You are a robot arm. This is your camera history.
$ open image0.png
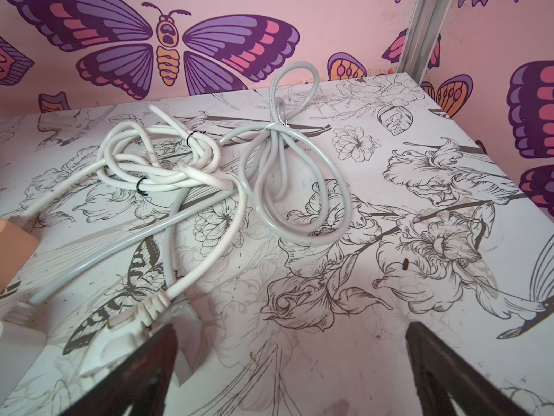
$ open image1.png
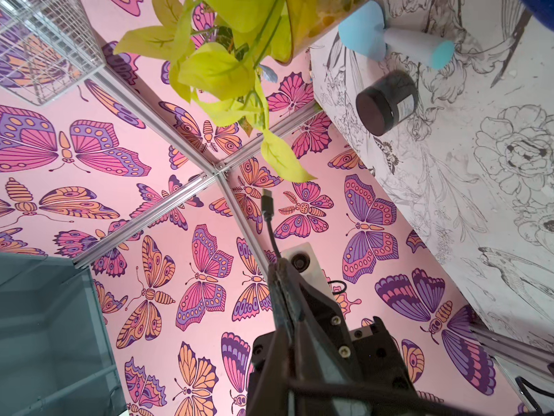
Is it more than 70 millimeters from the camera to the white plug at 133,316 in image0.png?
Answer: yep
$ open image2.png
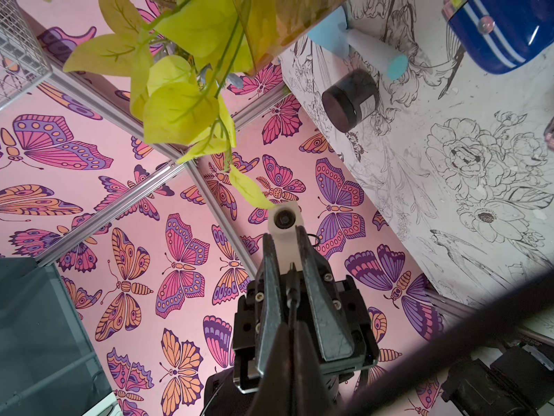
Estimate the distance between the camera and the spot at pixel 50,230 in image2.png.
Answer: ~734 millimeters
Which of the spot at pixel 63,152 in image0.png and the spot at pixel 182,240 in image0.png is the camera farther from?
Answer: the spot at pixel 63,152 in image0.png
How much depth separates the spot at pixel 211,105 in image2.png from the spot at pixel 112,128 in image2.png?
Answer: ~396 millimeters
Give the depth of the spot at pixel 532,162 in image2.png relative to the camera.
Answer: ~198 millimeters
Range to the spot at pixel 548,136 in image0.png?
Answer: ~216 millimeters
